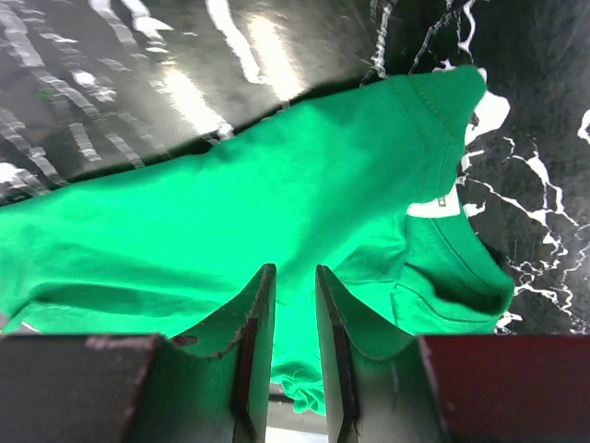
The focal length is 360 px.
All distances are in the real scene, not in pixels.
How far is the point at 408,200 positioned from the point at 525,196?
0.060 metres

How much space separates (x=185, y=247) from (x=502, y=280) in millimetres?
211

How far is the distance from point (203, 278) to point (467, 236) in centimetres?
19.1

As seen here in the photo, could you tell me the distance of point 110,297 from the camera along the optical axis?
33.4 centimetres

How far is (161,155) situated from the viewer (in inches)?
8.64

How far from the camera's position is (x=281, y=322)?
0.294m

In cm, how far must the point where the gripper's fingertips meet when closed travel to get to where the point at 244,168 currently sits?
7.4

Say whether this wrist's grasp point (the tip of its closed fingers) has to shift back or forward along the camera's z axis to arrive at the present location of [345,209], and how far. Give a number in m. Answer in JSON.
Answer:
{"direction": "forward", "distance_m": 0.050}

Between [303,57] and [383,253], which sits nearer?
[303,57]

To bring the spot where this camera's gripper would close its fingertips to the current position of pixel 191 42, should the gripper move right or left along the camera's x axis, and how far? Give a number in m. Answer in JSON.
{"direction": "left", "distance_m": 0.048}

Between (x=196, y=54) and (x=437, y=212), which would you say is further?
(x=437, y=212)

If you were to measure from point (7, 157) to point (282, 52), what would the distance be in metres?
0.227

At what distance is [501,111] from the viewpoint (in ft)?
0.506

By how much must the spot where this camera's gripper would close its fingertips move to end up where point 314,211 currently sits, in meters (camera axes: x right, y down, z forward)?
(0.011, -0.027, 0.059)

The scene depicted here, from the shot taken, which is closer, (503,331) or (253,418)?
(253,418)

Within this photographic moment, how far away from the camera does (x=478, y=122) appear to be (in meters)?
0.160

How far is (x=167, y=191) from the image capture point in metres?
0.223

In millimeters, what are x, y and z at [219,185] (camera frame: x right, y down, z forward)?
(-45, -23, 208)

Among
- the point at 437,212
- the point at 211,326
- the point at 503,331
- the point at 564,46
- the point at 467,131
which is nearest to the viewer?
the point at 211,326

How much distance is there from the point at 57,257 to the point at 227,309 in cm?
29.5

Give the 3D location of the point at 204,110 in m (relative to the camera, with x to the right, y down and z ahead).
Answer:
(-0.050, -0.060, 0.189)

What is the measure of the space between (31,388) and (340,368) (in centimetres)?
6.7

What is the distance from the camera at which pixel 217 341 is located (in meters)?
0.073

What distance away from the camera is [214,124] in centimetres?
19.4

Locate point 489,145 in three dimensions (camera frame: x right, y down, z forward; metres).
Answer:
(0.089, -0.037, 0.167)

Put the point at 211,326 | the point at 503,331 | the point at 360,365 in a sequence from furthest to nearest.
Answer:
the point at 503,331, the point at 211,326, the point at 360,365

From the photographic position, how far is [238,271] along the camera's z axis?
0.268 meters
